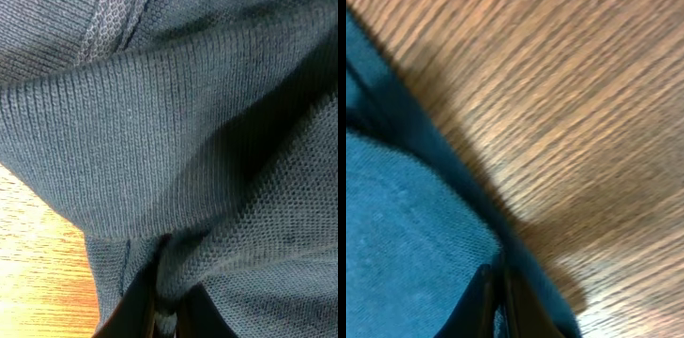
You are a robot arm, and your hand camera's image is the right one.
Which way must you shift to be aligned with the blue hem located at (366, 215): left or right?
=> left
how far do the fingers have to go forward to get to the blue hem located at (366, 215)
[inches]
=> approx. 0.9 in
